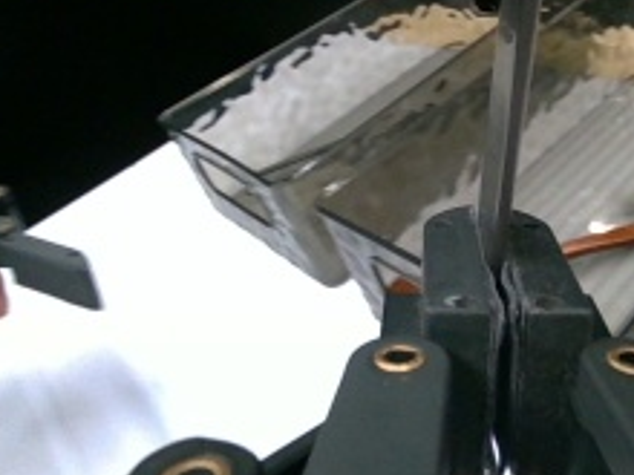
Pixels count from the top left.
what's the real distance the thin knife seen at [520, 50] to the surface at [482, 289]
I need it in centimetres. 3.2
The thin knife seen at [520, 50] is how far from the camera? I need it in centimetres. 7.8
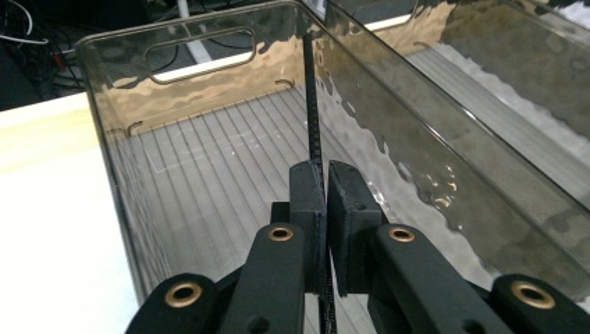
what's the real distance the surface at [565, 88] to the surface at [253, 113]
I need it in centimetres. 26.2
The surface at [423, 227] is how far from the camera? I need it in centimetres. 19.2
